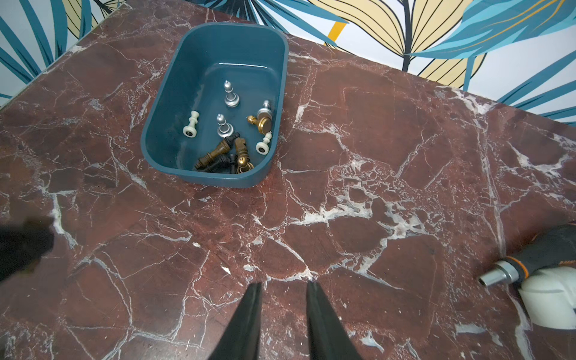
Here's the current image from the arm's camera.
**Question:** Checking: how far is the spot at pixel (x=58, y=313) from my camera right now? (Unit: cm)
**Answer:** Its depth is about 23.4cm.

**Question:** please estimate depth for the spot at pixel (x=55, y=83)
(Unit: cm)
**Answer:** Estimated at 36.3cm.

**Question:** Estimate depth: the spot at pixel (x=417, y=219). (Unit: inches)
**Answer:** Its depth is about 10.8in.

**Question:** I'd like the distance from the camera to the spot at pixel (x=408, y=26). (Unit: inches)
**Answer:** Maybe 13.4in.

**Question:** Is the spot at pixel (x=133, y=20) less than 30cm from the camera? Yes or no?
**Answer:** No.

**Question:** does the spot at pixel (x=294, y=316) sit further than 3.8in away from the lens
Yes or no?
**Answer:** Yes.

